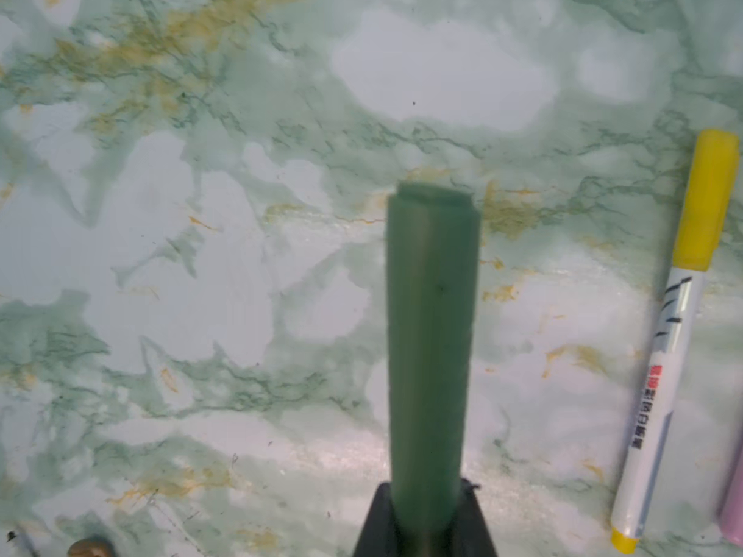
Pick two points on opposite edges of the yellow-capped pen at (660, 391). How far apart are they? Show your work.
Physical span ≈ 14.0 cm
Edges: (623, 551), (722, 131)
Span in the image = √((722 − 623)² + (551 − 131)²) = 432 px
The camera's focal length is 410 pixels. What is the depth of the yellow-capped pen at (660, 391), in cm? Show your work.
Distance from the camera = focal length × physical span ÷ span in the image = 410 × 14.0 ÷ 432 = 13.3 cm
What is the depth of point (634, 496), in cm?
14.5
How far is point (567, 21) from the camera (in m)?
0.141
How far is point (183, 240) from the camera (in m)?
0.180
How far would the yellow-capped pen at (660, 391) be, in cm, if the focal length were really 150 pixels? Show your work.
Distance from the camera = focal length × physical span ÷ span in the image = 150 × 14.0 ÷ 432 = 4.9 cm
